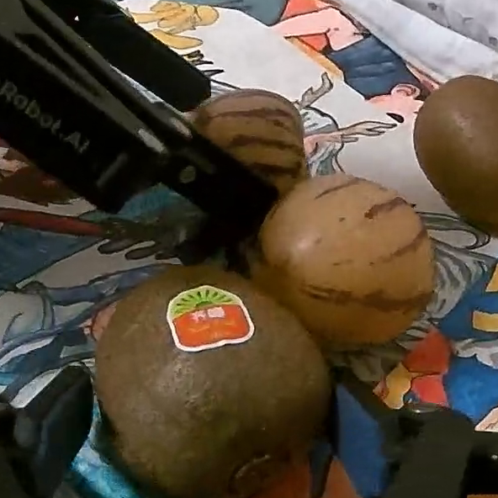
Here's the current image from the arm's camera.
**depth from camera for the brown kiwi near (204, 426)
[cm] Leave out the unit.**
11.7

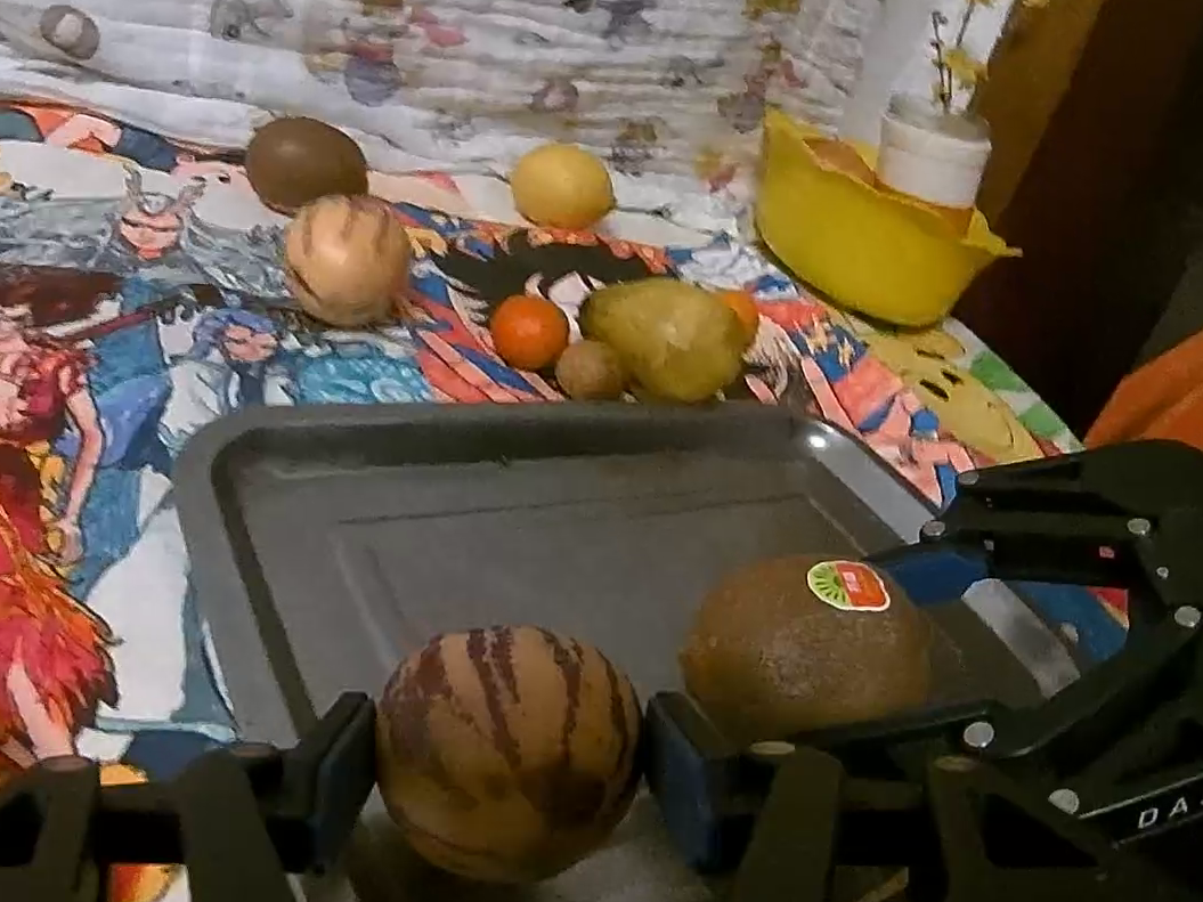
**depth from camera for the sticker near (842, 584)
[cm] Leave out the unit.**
19.8

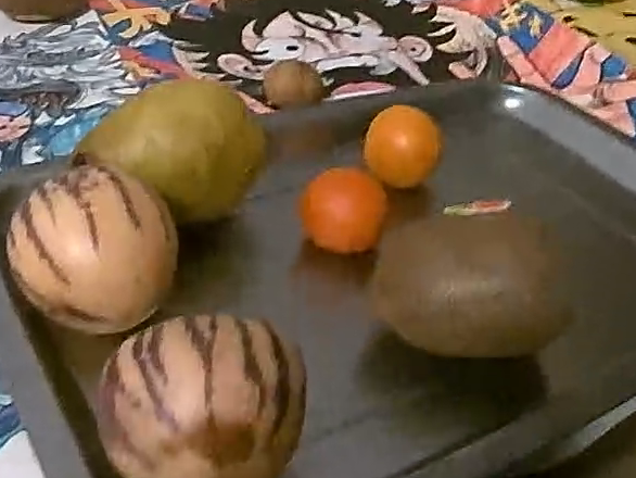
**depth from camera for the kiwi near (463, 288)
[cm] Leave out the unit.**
23.1

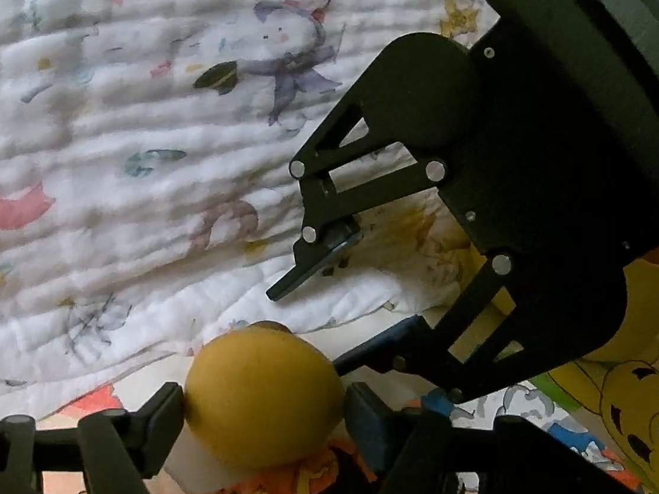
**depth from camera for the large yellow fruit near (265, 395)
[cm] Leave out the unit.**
14.5

